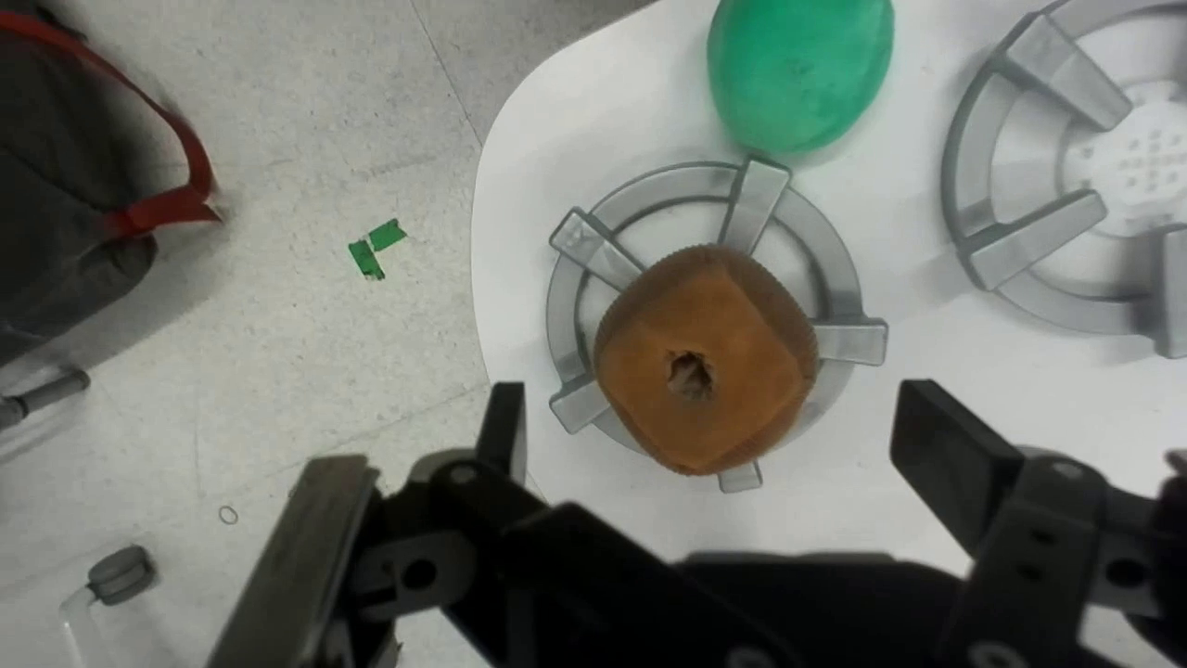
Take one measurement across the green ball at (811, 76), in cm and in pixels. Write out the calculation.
Physical size ~ 5.5 cm
Opposite edges: (709, 76), (884, 76)
Size in pixels = 884 - 709 = 175 px
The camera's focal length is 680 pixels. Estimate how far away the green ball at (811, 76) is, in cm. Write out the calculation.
Depth = focal length * physical size / size in pixels = 680 * 5.5 / 175 = 21.4 cm
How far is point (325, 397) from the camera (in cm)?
85.3
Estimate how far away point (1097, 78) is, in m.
0.228
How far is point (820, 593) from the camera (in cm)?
9.0
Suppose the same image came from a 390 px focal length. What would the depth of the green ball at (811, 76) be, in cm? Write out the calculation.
Depth = focal length * physical size / size in pixels = 390 * 5.5 / 175 = 12.3 cm
